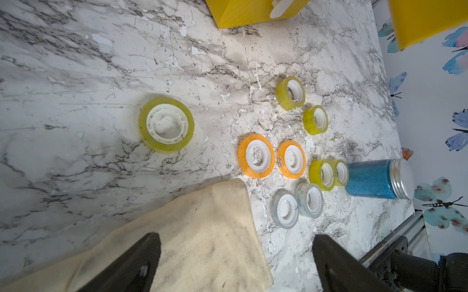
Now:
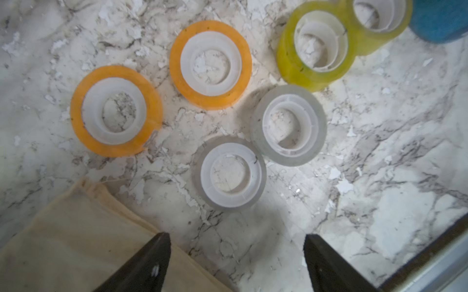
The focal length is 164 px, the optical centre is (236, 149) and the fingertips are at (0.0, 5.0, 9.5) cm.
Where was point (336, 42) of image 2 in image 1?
[329, 177]
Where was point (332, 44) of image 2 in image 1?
[327, 177]
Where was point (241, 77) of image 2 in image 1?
[301, 170]
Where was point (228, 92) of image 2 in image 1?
[295, 174]
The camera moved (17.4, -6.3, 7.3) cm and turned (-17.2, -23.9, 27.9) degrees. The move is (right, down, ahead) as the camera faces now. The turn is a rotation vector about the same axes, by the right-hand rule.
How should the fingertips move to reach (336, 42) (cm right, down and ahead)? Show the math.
Match in image 1: (329, 177)
Lens distortion: small
With the camera's turn undone = (329, 177) rotated by (17.2, 23.9, -27.9) degrees = (453, 35)
Shift in x = 453 - 336 = 117 px
Pixels from centre = 453 - 236 = 217 px
Depth = (focal length * move right - pixels from centre * move ahead) / shift = (164 * 17.4 - 217 * 7.3) / 117 = (2853.6 - 1584.1) / 117 = 1269.5 / 117 = 10.9 cm
Right of the camera: about 6.7 cm
Down from the camera: about -6.7 cm
From the fingertips = (right, down, depth) - fingertips = (6.7, -6.7, 10.9) - (0.0, 5.0, 9.5) = (6.7, -11.7, 1.4) cm
Between the fingers? no
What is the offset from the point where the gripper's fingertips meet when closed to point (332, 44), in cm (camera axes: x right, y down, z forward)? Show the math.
Match in image 1: (327, 177)
Lens distortion: small
With the camera's turn undone = (327, 177) rotated by (17.2, 23.9, -27.9) degrees = (448, 37)
Shift in x = 448 - 332 = 116 px
Pixels from centre = 448 - 236 = 212 px
Depth = (focal length * move right - pixels from centre * move ahead) / shift = (164 * 17.4 - 212 * 7.3) / 116 = (2853.6 - 1547.6) / 116 = 1306 / 116 = 11.3 cm
Right of the camera: about 6.7 cm
Down from the camera: about -6.8 cm
From the fingertips = (right, down, depth) - fingertips = (6.7, -6.8, 11.3) - (0.0, 5.0, 9.5) = (6.7, -11.8, 1.8) cm
Between the fingers? no
